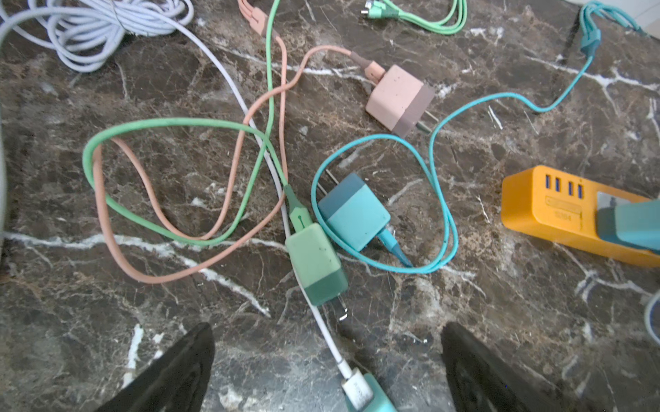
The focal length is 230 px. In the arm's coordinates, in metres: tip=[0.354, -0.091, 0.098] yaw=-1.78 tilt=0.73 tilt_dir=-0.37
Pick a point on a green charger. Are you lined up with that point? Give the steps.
Green charger: at (316, 262)
Spot straight below the gripper: (311, 311)
Offset right in the image ≈ 0.002 m
Offset up in the image ≈ 0.030 m
Image right, in the arm's axes = (cos(yaw), sin(yaw)) = (cos(-1.78), sin(-1.78)) = (-0.208, -0.978)
Image up, in the arm's axes = (-sin(yaw), cos(yaw)) = (0.978, -0.208)
Move = offset right × image right + offset up × image up = 0.002 × (-0.208, -0.978) + 0.030 × (0.978, -0.208) = (0.029, -0.008) m
Goal = tip + move = (0.354, -0.091) + (0.029, -0.008) = (0.383, -0.099) m
Distance to move = √(0.029² + (-0.008)²) = 0.030 m
Lined up (within 0.02 m)? 0.030 ≥ 0.02, so no
